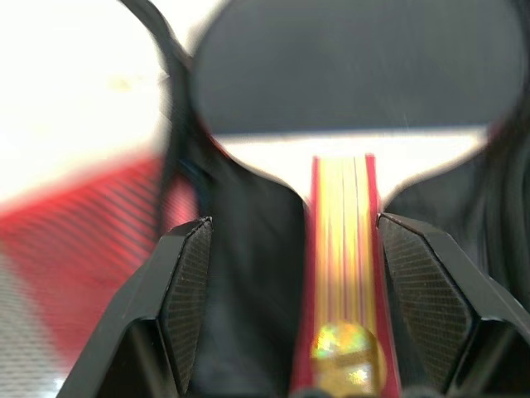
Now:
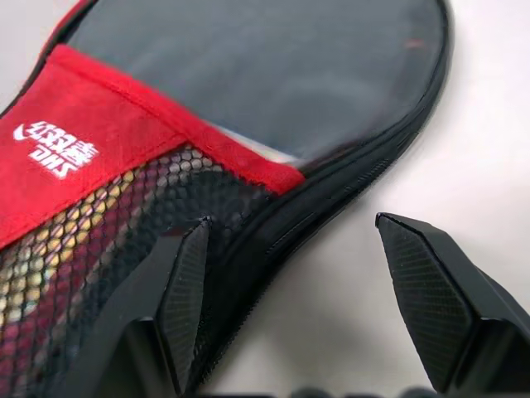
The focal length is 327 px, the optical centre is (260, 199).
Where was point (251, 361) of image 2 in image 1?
out of view
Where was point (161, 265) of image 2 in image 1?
on the gripper
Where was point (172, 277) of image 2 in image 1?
on the gripper
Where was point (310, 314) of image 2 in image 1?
out of view
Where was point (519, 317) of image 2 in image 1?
on the gripper
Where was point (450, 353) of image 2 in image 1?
on the gripper
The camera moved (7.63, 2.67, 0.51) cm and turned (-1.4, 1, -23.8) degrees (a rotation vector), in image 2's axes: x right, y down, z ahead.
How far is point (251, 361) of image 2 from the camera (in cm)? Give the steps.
In image 1: out of view, so can't triangulate
Estimated depth ≈ 10.8 cm
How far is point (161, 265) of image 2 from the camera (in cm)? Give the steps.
In image 1: it moves with the camera, so can't triangulate
Estimated depth ≈ 7.1 cm
